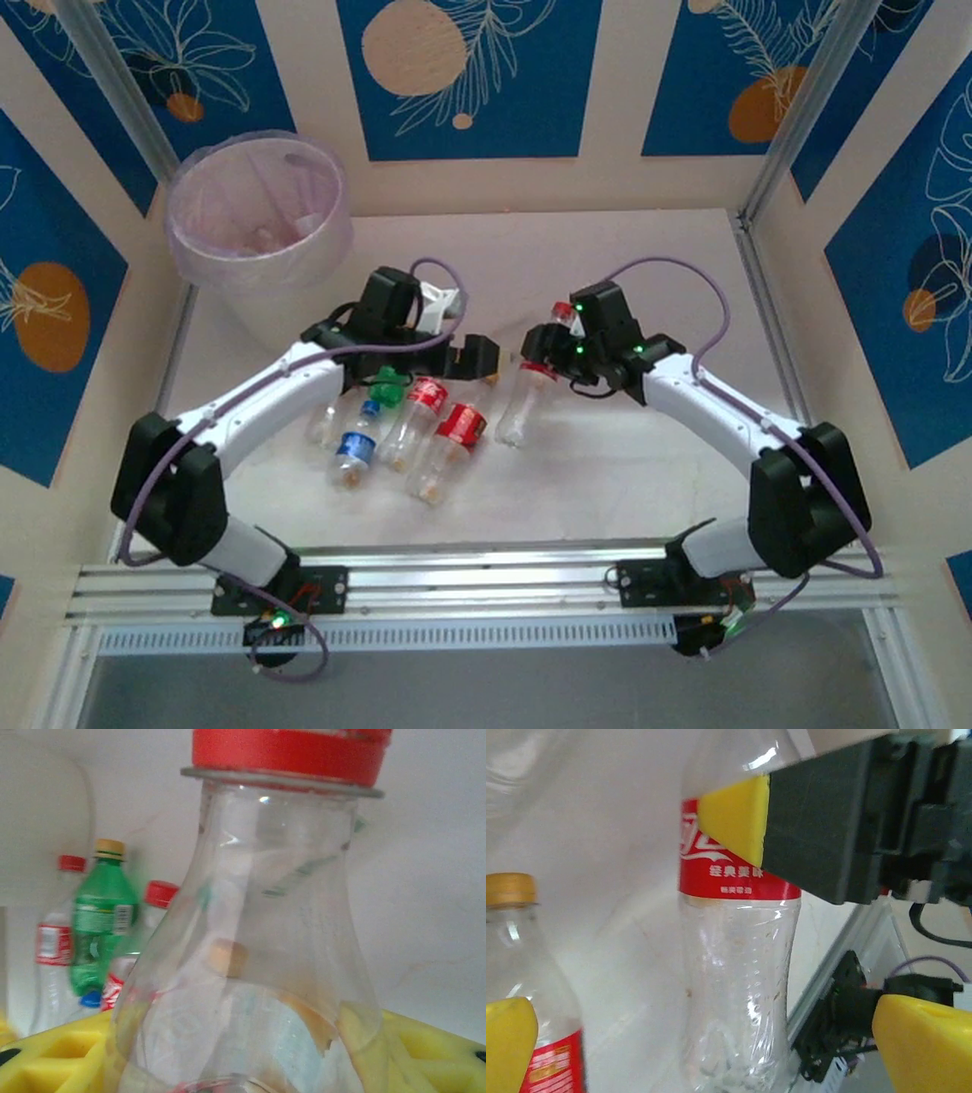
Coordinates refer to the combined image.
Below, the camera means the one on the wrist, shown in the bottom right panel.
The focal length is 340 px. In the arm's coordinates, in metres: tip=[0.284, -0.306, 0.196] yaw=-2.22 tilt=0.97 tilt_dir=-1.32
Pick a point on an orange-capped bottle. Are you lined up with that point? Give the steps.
Orange-capped bottle: at (509, 893)
Going straight down, the gripper lands at: (525, 991)
Offset right in the picture ≈ -0.027 m
Offset up in the picture ≈ 0.054 m
Picture right, in the arm's axes = (cos(yaw), sin(yaw)) = (cos(-2.22), sin(-2.22)) = (-0.605, -0.797)
Picture up, in the arm's axes = (-sin(yaw), cos(yaw)) = (0.797, -0.605)
Move = offset right · picture right + offset up · picture up = -0.027 · (-0.605, -0.797) + 0.054 · (0.797, -0.605) = (0.059, -0.011) m
Goal = tip + move = (0.284, -0.306) + (0.059, -0.011) = (0.343, -0.317) m
Length of the move = √(0.059² + (-0.011)²) = 0.060 m
Lined up (within 0.02 m)? 0.060 ≥ 0.02, so no
